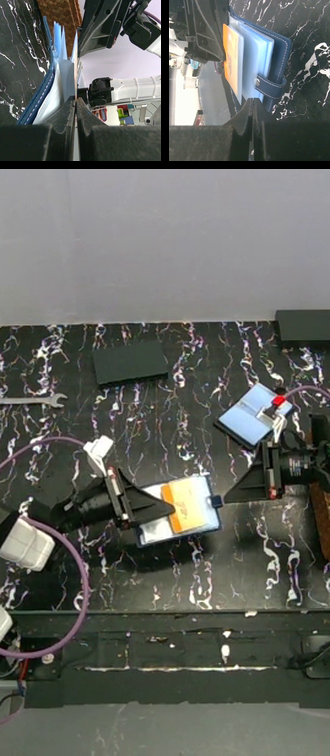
Question: How far apart are the fingertips and the orange card near column 232, row 60?
1. 0.06 metres 2. 0.02 metres 3. 0.04 metres
Answer: 1. 0.06 metres

Question: Depth to the pockets near column 257, row 55, please.
1. 0.15 metres 2. 0.71 metres 3. 1.53 metres 4. 0.33 metres
Answer: 1. 0.15 metres

Question: Do we move right or left to line up with the pockets near column 257, row 55?
1. right 2. left
Answer: 1. right

